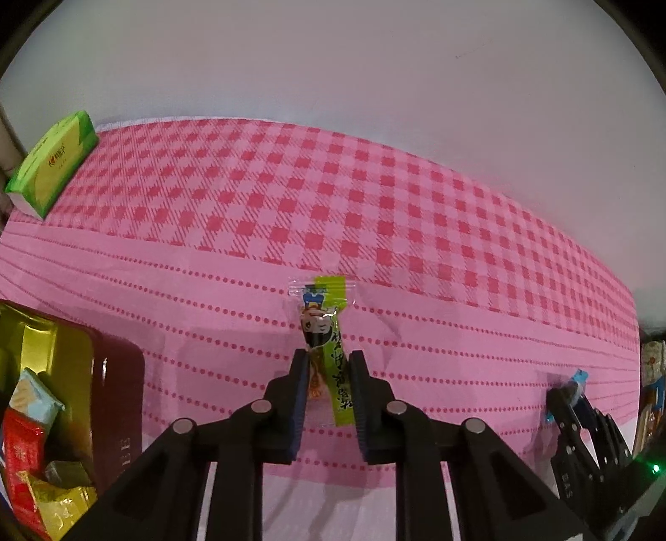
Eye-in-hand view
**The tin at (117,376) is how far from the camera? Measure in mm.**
96 mm

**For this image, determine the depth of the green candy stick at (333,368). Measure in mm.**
107 mm

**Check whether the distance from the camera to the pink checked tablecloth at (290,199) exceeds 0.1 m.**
yes

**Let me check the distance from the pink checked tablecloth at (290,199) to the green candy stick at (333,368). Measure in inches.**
5.3 in

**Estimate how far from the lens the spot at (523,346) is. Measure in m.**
0.169 m

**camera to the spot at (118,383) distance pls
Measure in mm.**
96 mm

